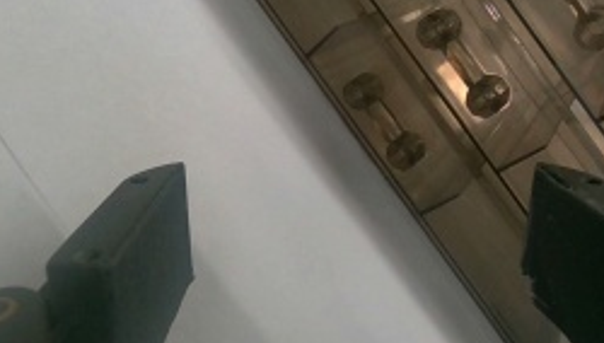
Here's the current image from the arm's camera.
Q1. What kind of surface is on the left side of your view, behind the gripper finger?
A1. A plain, pale flat surface

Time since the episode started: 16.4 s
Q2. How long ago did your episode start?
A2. 16.4 seconds ago

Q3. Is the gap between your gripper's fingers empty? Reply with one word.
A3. Yes

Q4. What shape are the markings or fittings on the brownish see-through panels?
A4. Dumbbell-like, with two rounded ends

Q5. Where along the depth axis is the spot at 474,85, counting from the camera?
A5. About 0.161m.

